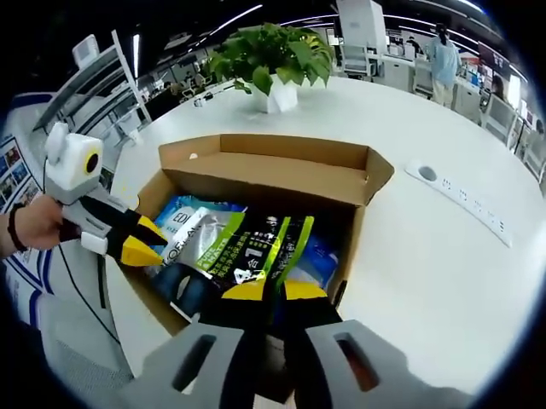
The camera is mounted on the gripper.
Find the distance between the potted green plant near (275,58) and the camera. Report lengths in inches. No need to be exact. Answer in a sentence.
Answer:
The z-distance from the camera to the potted green plant near (275,58) is 14 in.
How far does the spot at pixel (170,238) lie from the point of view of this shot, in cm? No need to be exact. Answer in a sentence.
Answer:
In this image, the depth of the spot at pixel (170,238) is roughly 21 cm.
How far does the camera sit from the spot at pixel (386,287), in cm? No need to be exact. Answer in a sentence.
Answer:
The distance between the lens and the spot at pixel (386,287) is 15 cm.
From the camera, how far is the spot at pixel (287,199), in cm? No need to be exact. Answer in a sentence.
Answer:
The spot at pixel (287,199) is at a depth of 17 cm.
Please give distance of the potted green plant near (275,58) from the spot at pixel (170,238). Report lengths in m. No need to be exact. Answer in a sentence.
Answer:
The real-world distance between the potted green plant near (275,58) and the spot at pixel (170,238) is approximately 0.45 m.
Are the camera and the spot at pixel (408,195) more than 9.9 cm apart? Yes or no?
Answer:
Yes
